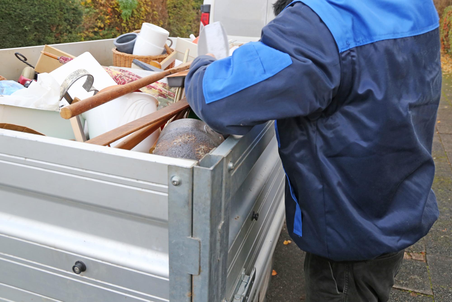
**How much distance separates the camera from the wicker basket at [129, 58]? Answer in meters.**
2.818m.

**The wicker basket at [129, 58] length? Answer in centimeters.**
31.5cm.

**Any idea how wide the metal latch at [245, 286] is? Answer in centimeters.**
4.3cm.

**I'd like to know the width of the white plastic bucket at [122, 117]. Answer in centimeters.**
25.2cm.

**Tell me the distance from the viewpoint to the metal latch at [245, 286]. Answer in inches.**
69.9in.

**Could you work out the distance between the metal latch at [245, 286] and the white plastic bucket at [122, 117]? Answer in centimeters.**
73.2cm.

